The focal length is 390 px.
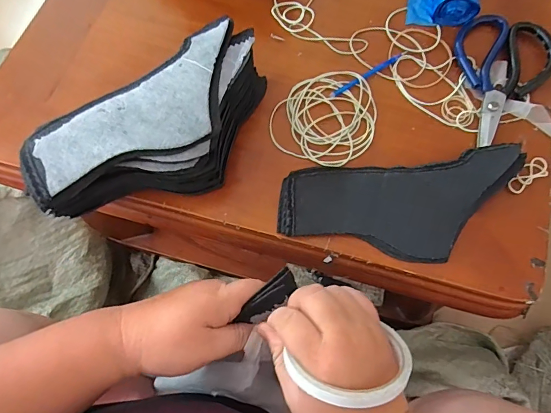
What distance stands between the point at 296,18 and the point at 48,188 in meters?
0.33

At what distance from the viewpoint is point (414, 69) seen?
43.6 cm

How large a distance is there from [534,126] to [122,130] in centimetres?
40.9

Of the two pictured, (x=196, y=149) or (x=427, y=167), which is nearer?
(x=196, y=149)

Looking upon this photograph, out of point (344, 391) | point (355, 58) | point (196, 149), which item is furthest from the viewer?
point (355, 58)

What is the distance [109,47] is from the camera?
46.9cm

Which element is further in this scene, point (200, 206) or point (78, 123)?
point (200, 206)

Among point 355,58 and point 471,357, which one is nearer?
point 355,58

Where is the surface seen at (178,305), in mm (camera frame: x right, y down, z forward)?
(-72, 73, 291)

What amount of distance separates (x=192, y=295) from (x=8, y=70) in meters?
0.36

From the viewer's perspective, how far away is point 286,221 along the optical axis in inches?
14.61

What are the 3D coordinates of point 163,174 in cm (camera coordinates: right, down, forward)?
(-9.9, -2.9, 34.9)

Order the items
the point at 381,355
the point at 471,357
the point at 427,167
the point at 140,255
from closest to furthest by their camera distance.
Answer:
the point at 381,355 < the point at 427,167 < the point at 471,357 < the point at 140,255

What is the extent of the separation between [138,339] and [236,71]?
0.25 metres

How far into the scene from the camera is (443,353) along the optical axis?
23.79 inches

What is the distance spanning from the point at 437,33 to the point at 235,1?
250 millimetres

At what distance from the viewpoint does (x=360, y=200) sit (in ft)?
1.22

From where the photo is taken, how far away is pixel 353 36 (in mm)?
456

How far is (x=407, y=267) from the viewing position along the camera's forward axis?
36.4 centimetres

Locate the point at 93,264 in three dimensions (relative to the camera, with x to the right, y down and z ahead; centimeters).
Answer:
(-32.0, 10.2, 69.7)

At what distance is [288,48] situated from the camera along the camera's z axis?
45.5cm

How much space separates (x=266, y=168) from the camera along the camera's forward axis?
40.3cm

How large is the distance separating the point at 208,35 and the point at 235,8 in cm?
13.0
